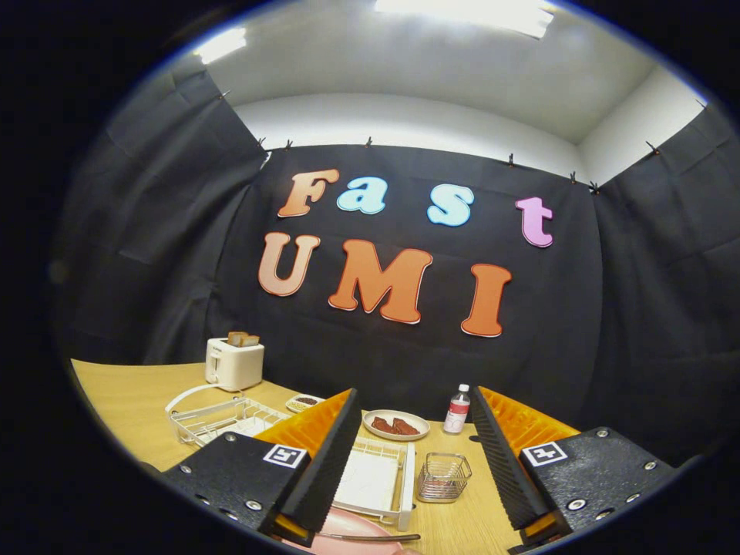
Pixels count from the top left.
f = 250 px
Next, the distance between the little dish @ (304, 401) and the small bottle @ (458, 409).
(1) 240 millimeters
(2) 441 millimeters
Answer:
2
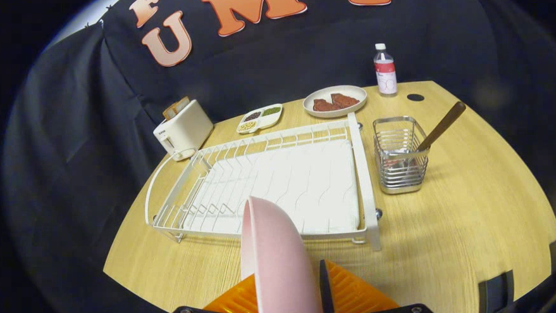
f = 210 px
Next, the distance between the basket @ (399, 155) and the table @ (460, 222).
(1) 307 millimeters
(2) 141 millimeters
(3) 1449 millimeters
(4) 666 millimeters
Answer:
2
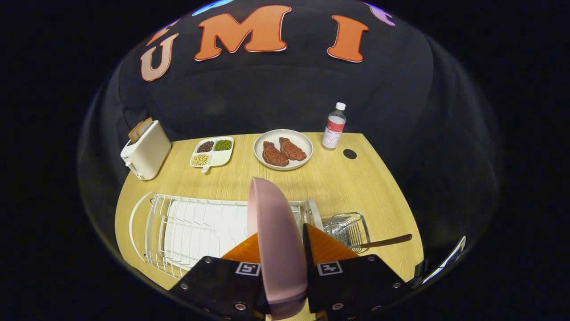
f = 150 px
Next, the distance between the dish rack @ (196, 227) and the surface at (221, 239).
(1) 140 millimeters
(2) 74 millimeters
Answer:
2
